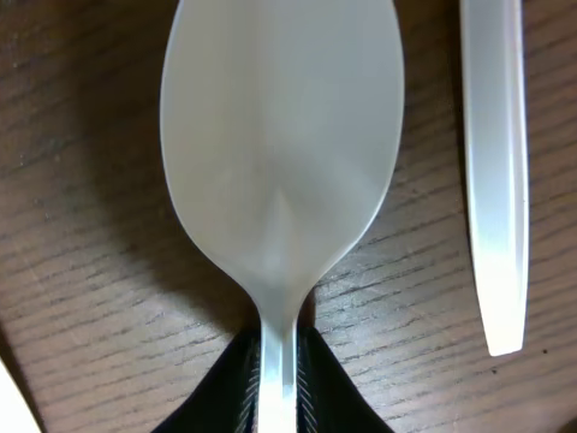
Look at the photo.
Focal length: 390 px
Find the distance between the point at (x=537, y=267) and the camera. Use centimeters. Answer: 8.9 cm
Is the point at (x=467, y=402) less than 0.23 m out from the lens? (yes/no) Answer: Yes
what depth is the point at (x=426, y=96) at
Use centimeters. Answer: 7.0 cm
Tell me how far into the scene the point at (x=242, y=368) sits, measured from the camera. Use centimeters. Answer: 7.0 cm
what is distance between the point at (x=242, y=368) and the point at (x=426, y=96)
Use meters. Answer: 0.059 m
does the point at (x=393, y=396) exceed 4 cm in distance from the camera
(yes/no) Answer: Yes
